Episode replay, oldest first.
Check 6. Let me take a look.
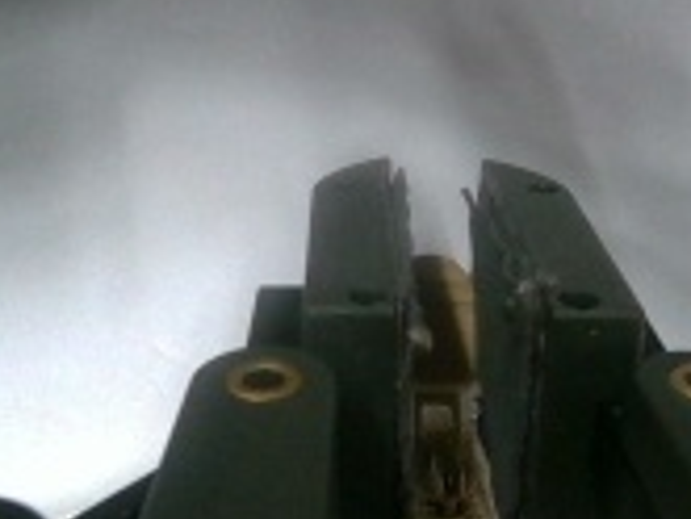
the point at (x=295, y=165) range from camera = 13 cm
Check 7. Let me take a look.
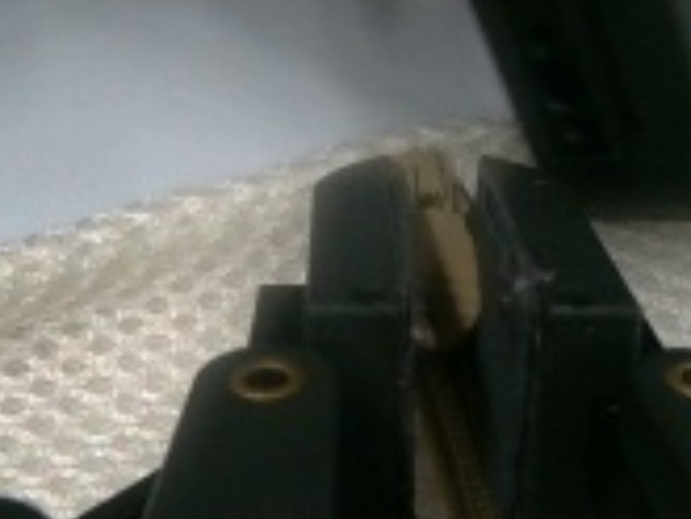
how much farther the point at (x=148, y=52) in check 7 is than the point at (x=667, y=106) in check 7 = 4 cm
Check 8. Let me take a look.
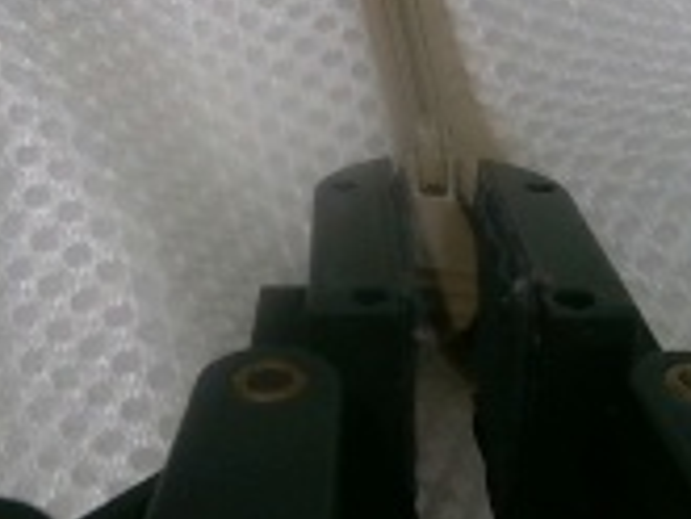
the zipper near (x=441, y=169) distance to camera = 11 cm
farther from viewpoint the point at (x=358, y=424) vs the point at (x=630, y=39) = the point at (x=630, y=39)
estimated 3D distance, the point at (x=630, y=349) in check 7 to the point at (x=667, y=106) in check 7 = 3 cm
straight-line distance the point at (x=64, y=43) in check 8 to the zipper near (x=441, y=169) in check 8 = 6 cm
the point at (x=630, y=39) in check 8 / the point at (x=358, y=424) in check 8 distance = 9 cm
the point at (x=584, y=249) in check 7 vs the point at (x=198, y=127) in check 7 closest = the point at (x=584, y=249) in check 7
